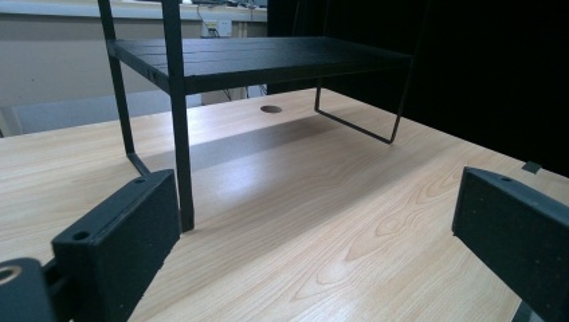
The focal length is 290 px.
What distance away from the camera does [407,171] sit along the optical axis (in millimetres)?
480

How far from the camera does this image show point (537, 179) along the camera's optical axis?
0.47 metres

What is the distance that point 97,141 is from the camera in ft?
1.59

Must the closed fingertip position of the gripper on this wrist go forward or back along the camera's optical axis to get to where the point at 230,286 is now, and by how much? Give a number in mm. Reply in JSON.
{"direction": "forward", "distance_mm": 146}

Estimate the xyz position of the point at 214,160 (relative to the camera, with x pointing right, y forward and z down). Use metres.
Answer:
(-0.111, 0.458, -0.001)

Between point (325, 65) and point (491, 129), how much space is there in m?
0.96

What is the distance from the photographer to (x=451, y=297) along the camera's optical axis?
26.8cm

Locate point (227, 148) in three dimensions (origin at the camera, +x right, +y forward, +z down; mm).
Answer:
(-97, 497, -22)

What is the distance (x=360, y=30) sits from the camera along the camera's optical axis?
141.0cm

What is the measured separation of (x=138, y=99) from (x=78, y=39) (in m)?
0.41

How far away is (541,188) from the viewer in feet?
1.48

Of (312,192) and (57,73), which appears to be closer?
(312,192)

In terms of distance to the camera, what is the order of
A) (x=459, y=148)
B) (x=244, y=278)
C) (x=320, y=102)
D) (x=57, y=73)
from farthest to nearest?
(x=57, y=73), (x=320, y=102), (x=459, y=148), (x=244, y=278)

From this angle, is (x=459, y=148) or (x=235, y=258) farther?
(x=459, y=148)

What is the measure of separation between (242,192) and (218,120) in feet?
0.85

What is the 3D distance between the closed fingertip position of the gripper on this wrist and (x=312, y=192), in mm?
296

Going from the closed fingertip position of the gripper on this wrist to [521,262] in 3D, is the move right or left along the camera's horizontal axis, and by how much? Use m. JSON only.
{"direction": "right", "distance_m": 0.052}

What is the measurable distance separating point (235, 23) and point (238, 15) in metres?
0.05

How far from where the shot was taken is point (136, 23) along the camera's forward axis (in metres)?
1.42

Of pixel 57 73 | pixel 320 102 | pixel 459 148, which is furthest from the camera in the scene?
pixel 57 73

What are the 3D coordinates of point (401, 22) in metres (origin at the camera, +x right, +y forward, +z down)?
(0.503, 1.245, -0.598)

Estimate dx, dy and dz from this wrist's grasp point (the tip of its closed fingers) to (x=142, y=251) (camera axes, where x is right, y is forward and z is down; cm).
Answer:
(-4.5, -4.0, 1.5)

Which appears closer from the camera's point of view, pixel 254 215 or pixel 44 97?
pixel 254 215

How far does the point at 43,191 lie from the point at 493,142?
4.086ft

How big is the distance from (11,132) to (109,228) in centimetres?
174.1

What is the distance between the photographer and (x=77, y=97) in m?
1.41

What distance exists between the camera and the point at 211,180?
1.349 feet
